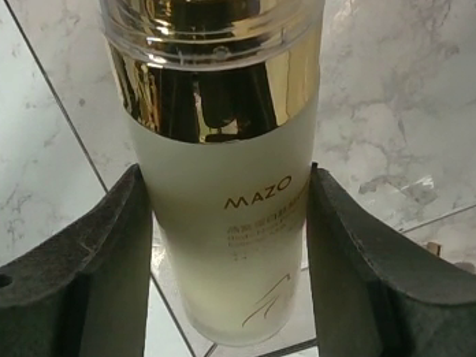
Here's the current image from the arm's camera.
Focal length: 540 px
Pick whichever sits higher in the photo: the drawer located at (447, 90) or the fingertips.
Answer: The drawer located at (447, 90).
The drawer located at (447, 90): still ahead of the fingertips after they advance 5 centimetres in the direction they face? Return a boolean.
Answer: True
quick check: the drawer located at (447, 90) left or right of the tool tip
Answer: Right.
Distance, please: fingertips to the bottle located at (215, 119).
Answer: Approximately 4.8 centimetres.
